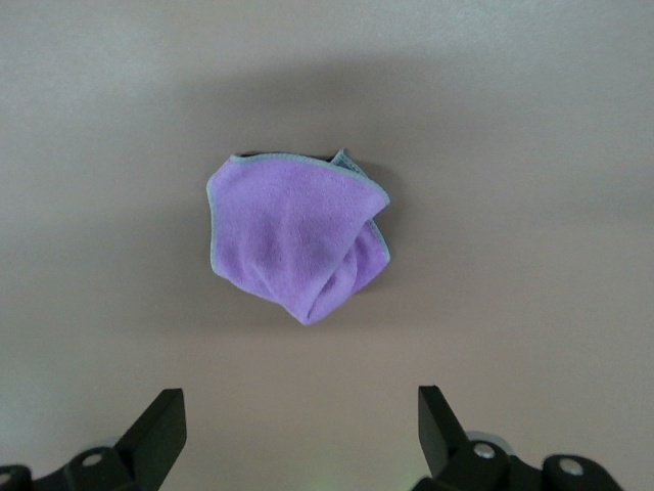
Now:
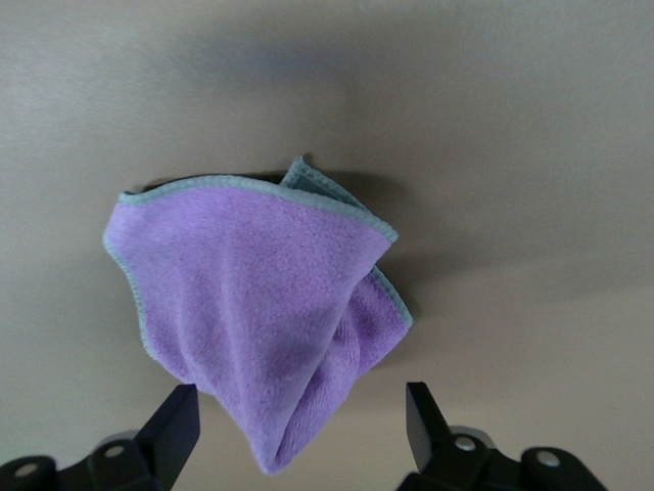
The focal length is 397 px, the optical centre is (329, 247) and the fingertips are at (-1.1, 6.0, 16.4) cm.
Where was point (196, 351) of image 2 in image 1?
[259, 258]
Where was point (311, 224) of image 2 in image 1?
[346, 185]
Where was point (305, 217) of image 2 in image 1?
[343, 181]
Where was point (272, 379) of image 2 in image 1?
[314, 267]
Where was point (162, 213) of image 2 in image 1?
[252, 171]
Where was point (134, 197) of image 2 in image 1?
[241, 159]
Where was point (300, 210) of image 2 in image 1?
[341, 177]
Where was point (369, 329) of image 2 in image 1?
[364, 259]
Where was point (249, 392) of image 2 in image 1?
[298, 274]
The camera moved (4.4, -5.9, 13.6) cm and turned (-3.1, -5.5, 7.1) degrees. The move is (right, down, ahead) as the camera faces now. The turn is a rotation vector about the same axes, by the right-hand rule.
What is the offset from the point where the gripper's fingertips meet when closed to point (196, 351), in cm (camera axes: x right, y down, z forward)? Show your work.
Same point in image 1: (259, 258)
Lens distortion: small
Without the rotation = (259, 258) rotated by (3.1, 5.5, -7.1) degrees = (298, 243)
Parallax in y = 243 - 351 = -108 px
Pixels from centre = 243 - 247 = -4 px
Depth = (focal length * move down - pixels from centre * move ahead) / parallax = (397 * (-5.9) - (-4) * 13.6) / (-108) = (-2342.3 - (-54.4)) / (-108) = -2287.9 / (-108) = 21.2 cm
Right of the camera = (x - centre x) * depth / focal length = (196 - 329) * 21.2 / 397 = -7.1 cm
Down from the camera = (y - centre y) * depth / focal length = (351 - 247) * 21.2 / 397 = 5.6 cm
Offset = (right, down, depth) - fingertips = (-7.1, 5.6, 21.2) - (-1.1, 6.0, 16.4) = (-6.0, -0.4, 4.8) cm
If I closed now, would that point be between the fingertips? no
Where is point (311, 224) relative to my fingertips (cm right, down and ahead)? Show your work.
Same point in image 1: (346, 185)
Lens distortion: small
Without the rotation = (346, 185) rotated by (3.1, 5.5, -7.1) degrees = (375, 158)
Parallax in y = 158 - 224 = -66 px
Pixels from centre = 158 - 247 = -89 px
Depth = (focal length * move down - pixels from centre * move ahead) / parallax = (397 * (-5.9) - (-89) * 13.6) / (-66) = (-2342.3 - (-1210.4)) / (-66) = -1131.9 / (-66) = 17.2 cm
Right of the camera = (x - centre x) * depth / focal length = (311 - 329) * 17.2 / 397 = -0.8 cm
Down from the camera = (y - centre y) * depth / focal length = (224 - 247) * 17.2 / 397 = -1.0 cm
Offset = (right, down, depth) - fingertips = (-0.8, -1.0, 17.2) - (-1.1, 6.0, 16.4) = (0.3, -7.0, 0.8) cm
If I closed now, would that point be between the fingertips? no
